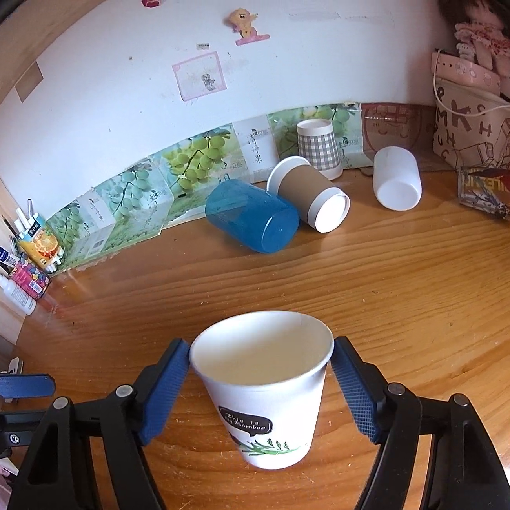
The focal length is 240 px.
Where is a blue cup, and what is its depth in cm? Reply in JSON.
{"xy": [265, 222], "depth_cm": 23.4}
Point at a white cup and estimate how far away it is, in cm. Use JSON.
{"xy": [395, 169], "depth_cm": 23.9}
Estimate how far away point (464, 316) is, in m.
0.164
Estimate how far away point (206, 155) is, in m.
0.373
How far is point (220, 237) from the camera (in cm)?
31.7
